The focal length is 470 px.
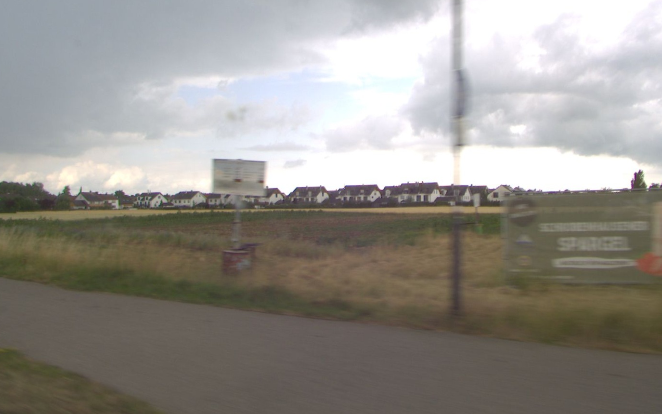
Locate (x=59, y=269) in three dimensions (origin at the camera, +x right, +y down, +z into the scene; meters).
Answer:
(-6.25, 1.38, 11.16)

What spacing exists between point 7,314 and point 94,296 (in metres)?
1.64

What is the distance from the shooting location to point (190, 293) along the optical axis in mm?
8396

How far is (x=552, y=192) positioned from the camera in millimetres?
9436

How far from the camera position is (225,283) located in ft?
28.2

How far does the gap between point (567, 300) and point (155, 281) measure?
7527mm

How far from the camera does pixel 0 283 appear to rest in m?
10.4

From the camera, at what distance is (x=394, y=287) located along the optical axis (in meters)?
8.94

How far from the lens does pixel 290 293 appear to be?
301 inches

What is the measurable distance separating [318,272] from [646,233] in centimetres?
724

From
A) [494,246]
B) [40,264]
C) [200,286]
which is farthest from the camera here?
[494,246]

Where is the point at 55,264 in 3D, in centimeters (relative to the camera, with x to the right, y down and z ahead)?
(-660, 133, 1163)

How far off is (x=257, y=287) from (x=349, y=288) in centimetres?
160

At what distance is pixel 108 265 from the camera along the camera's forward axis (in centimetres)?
1068

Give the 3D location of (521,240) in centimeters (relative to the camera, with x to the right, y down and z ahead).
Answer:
(393, 66, 958)

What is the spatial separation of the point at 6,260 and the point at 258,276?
8412 millimetres

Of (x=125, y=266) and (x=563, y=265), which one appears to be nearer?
(x=563, y=265)

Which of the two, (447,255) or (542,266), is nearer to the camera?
(542,266)

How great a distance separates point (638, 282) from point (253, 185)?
7896mm

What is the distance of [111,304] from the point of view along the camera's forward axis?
7743 millimetres

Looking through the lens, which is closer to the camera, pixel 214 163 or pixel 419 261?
pixel 214 163

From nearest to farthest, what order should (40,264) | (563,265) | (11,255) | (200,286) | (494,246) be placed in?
(200,286) → (563,265) → (40,264) → (11,255) → (494,246)

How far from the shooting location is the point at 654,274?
8902 millimetres
